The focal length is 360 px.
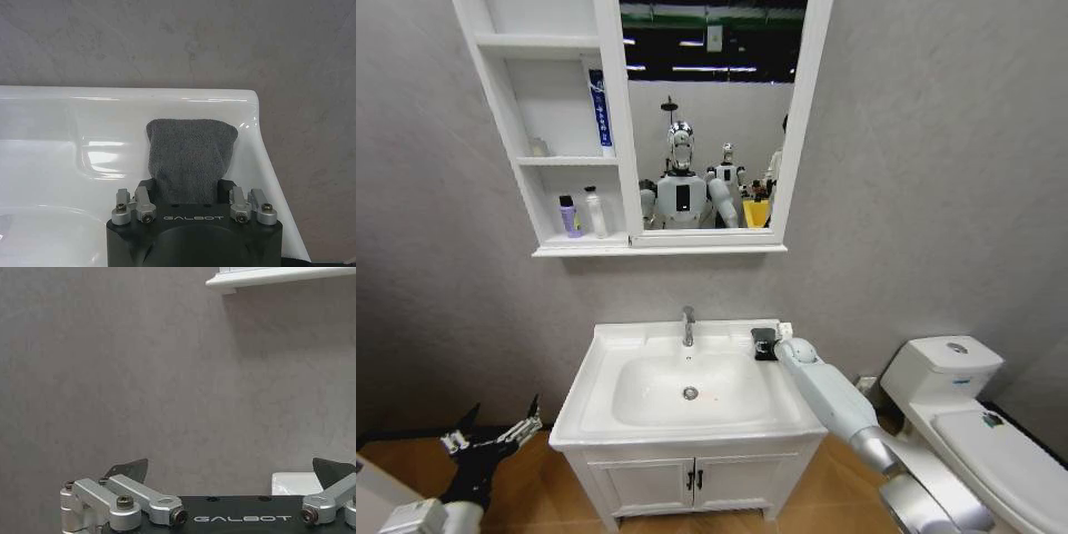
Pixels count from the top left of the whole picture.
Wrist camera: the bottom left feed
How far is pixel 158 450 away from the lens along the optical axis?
78.6 centimetres

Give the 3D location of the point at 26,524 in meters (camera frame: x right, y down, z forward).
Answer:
(-0.375, 0.309, 0.931)

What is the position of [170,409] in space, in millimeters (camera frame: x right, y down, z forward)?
(-14, 19, 758)

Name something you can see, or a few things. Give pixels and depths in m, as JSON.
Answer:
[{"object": "mottled grey wall", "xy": [58, 325], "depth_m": 0.797}]

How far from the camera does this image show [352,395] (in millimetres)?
633

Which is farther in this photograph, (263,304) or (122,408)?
(122,408)

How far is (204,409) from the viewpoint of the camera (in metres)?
0.733

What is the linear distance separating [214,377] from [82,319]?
1.032ft

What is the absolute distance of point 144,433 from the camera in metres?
0.789

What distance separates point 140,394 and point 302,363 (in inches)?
13.51

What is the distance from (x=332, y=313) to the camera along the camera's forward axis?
2.019 ft

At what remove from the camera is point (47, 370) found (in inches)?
32.55

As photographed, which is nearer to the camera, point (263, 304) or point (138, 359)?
point (263, 304)

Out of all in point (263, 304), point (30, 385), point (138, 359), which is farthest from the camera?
point (30, 385)

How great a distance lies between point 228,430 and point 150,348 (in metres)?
0.237

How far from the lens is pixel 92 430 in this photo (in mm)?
824

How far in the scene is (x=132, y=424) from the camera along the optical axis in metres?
0.793

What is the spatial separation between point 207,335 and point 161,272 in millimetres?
157
